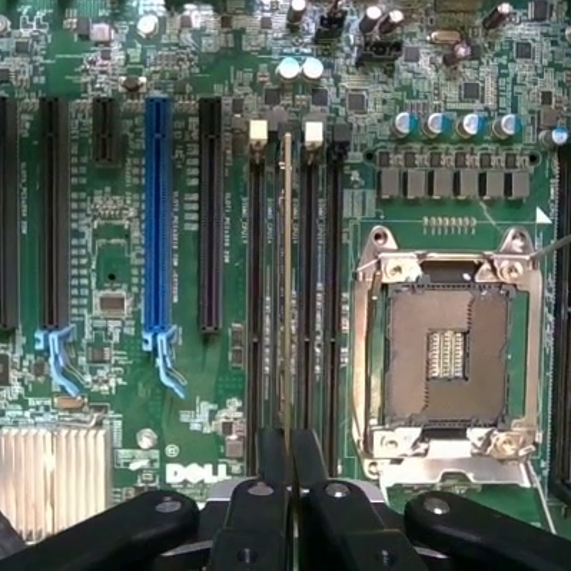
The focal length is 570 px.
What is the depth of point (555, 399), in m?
0.23
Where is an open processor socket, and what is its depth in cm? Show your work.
Location: (447, 358)
Edge pixels: (444, 480), (447, 253)
Span in pixels = sqrt((447 - 444)^2 + (480 - 253)^2) = 227 px
Physical span ≈ 9.1 cm
Depth = focal length * physical span / span in pixels = 570 * 9.1 / 227 = 22.9 cm
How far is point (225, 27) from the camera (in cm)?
22.4
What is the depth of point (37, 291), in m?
0.23
